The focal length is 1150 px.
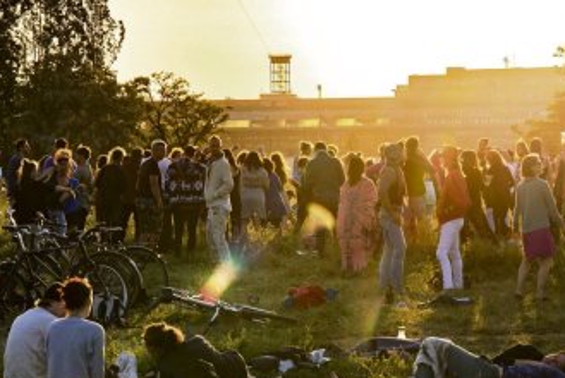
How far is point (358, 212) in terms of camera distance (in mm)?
17032

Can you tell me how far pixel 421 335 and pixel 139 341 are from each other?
301 centimetres

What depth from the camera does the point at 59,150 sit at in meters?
18.8

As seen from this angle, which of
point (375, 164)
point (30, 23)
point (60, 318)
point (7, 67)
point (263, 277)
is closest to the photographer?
point (60, 318)

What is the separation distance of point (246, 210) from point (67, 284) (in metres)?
11.3

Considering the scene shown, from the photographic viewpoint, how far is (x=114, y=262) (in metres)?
14.0

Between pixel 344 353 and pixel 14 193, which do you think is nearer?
pixel 344 353

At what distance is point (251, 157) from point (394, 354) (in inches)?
408

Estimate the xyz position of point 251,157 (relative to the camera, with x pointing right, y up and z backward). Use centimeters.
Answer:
(-56, 58, -2089)

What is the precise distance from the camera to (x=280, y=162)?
903 inches

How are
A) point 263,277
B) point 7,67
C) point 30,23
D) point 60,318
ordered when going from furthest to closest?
1. point 30,23
2. point 7,67
3. point 263,277
4. point 60,318

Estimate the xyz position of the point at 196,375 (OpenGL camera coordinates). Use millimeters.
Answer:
(-684, -1494, -9379)

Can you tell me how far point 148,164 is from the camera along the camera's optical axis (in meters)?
20.2

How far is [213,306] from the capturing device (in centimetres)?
1340

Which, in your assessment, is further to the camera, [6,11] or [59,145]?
[6,11]

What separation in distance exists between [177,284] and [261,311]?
135 inches

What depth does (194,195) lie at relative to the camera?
65.3 ft

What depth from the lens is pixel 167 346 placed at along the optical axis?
944 cm

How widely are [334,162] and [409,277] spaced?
3737 mm

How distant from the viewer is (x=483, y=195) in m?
18.8

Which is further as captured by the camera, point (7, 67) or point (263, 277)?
point (7, 67)

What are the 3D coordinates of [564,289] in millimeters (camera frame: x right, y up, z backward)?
(3679, -1319, -14858)

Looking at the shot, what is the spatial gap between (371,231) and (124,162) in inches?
222
